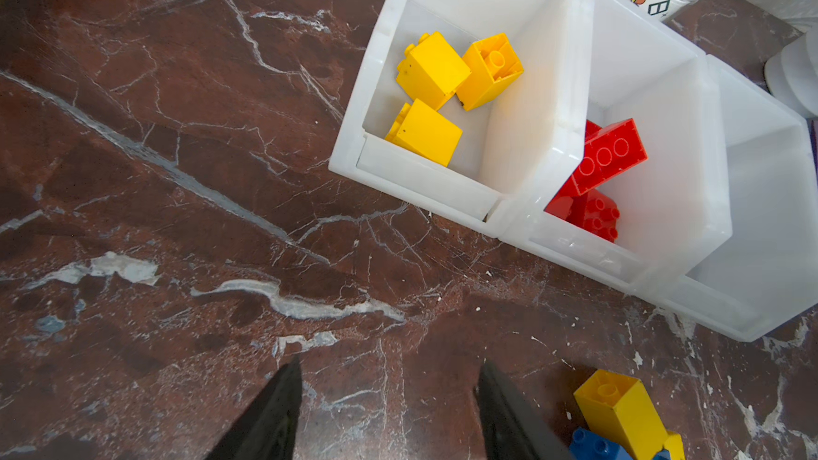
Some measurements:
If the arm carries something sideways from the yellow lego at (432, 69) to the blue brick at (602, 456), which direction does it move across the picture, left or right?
right

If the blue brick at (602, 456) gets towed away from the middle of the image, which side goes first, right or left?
right

